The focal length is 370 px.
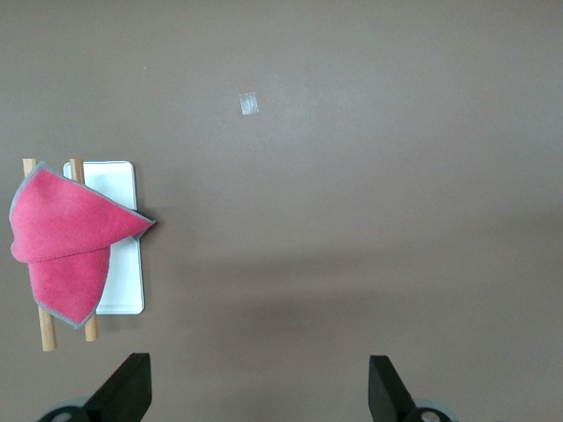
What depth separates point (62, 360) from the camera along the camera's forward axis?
600 mm

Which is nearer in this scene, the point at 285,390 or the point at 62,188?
the point at 62,188

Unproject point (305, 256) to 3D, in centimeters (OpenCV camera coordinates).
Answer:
(3.7, 7.1, 56.9)

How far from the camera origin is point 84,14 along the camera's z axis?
1.782 ft

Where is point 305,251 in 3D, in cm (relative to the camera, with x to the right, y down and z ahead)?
(3.7, 6.3, 56.8)

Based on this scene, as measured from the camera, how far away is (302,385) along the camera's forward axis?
23.22 inches

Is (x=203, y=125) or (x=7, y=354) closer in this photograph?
(x=203, y=125)

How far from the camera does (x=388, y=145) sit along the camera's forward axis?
0.548m

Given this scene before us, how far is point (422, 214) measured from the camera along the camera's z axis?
0.556 m

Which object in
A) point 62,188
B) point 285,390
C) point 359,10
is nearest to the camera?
point 62,188

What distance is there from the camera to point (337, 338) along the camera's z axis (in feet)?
1.903

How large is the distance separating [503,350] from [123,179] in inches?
25.65

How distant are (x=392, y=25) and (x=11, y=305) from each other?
73.2 centimetres

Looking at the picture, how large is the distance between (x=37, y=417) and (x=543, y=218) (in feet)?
2.882

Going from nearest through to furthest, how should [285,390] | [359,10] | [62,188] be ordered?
1. [62,188]
2. [359,10]
3. [285,390]

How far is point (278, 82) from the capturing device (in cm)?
54.4

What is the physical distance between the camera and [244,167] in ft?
1.830

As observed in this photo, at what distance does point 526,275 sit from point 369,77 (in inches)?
15.24

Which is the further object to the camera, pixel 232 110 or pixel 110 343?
pixel 110 343

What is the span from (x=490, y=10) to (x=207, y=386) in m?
0.712

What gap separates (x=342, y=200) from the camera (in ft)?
1.831

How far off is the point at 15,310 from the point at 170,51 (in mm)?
479

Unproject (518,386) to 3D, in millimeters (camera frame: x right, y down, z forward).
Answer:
(383, 283, 578)
